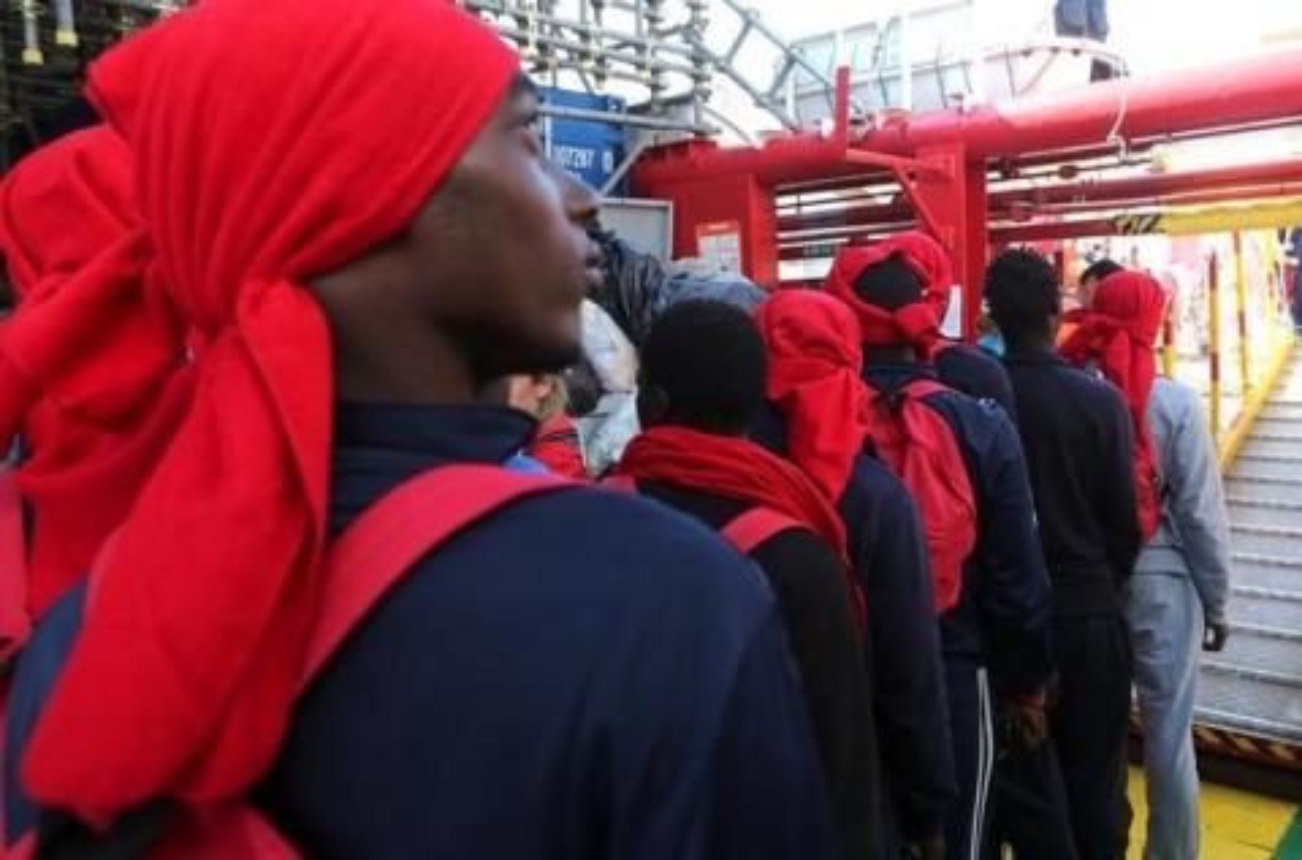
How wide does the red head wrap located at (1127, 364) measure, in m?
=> 0.22
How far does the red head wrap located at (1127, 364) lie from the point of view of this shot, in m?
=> 4.51
